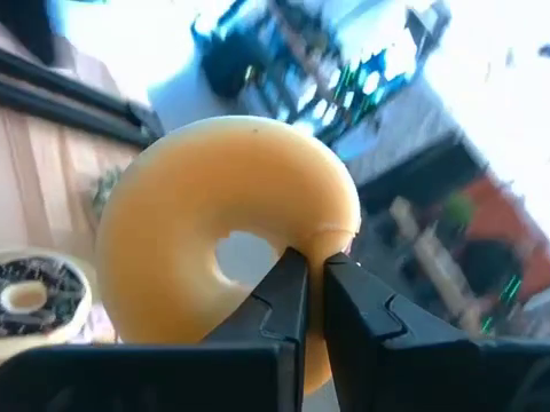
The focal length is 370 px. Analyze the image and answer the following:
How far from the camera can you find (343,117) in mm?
2918

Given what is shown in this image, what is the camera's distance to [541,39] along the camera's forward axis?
8.557 feet

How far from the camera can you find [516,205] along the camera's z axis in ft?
8.243

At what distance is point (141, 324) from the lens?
0.104 metres

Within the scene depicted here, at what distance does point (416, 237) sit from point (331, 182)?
2.804 metres

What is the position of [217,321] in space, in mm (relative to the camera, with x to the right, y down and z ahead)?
(-16, 32, 103)

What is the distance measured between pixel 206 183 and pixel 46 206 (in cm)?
33.7

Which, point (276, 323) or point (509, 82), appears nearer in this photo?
point (276, 323)

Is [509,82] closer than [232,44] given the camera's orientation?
Yes

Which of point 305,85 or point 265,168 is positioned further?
point 305,85

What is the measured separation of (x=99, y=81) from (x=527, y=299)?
2.926 m

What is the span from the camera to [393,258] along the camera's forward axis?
9.072 feet

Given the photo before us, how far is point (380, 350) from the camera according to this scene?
0.060 meters

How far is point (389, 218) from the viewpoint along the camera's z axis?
9.154 ft

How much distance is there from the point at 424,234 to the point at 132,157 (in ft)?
8.406

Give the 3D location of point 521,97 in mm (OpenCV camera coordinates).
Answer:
(1817, -796, 2661)

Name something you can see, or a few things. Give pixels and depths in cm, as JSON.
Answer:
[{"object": "chocolate-frosted donut", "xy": [22, 300], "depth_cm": 26.8}]

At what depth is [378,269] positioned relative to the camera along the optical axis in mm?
2815
